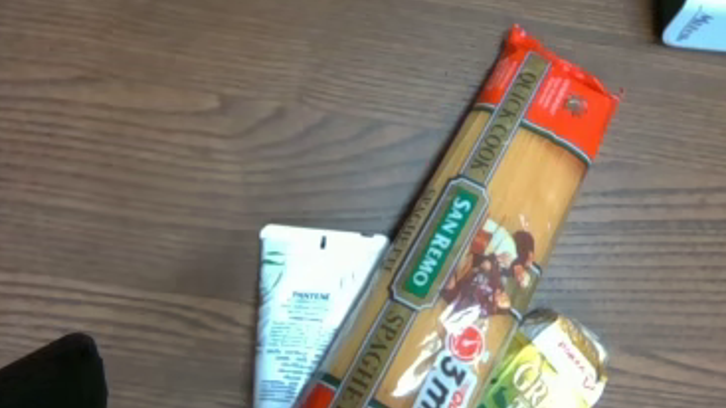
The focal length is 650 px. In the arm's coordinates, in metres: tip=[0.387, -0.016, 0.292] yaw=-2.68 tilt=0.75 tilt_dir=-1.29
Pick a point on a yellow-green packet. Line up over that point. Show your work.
Yellow-green packet: pixel (544, 389)
Going straight down, the gripper lands at: (352, 340)
Gap right in the image ≈ 0.104 m
Gap up in the image ≈ -0.025 m
Image right, in the arm's axes = (cos(yaw), sin(yaw)) = (cos(-2.68), sin(-2.68)) = (-0.895, -0.445)
Image up, in the arm's axes = (-sin(yaw), cos(yaw)) = (0.445, -0.895)
Move = gap right * image right + gap up * image up = 0.104 * (-0.895, -0.445) + (-0.025) * (0.445, -0.895) = (-0.104, -0.024) m
New position = tip + move = (0.387, -0.016) + (-0.104, -0.024) = (0.283, -0.040) m
Length of the move = sqrt((-0.104)^2 + (-0.024)^2) = 0.107 m
Lined up to begin with (within 0.02 m)? 0.107 >= 0.02, so no
